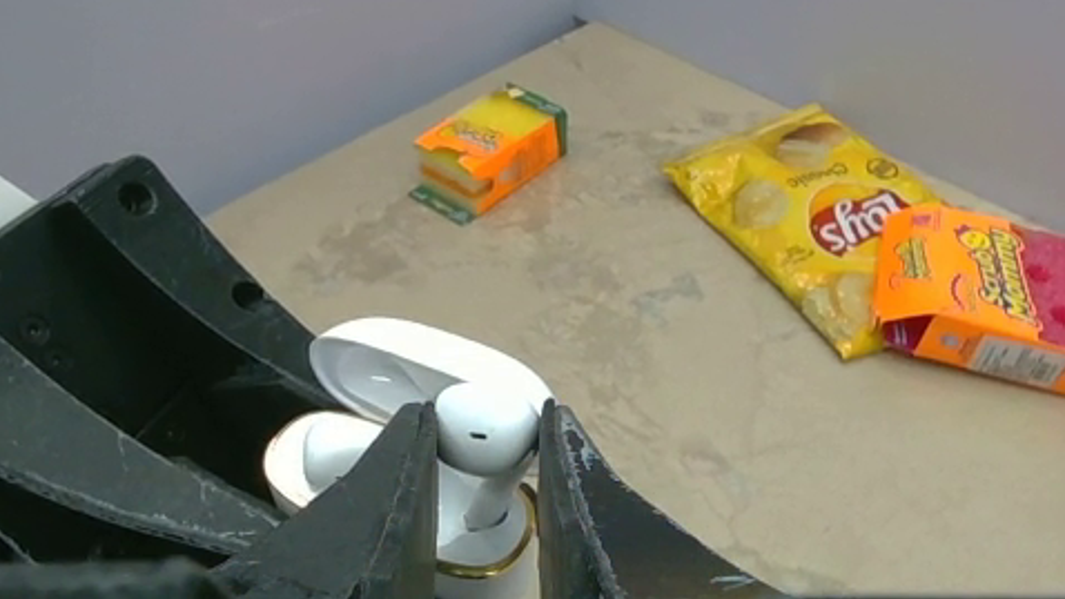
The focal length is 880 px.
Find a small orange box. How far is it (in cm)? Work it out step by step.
Position in the image: (493, 150)
Opposite edges: (431, 188), (555, 105)
Span in pixels = √((555 - 431)² + (188 - 105)²) = 149 px
Real span ≈ 12.9 cm
Depth = focal length × real span / span in pixels = 880 × 12.9 / 149 = 76.2 cm
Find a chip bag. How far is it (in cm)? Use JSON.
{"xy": [812, 217], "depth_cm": 65.8}
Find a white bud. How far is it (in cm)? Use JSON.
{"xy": [489, 421], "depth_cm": 14.7}
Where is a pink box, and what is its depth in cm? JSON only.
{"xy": [1001, 295], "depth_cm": 55.4}
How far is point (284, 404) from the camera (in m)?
0.184
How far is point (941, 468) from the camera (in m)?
0.529
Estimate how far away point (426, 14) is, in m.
0.855
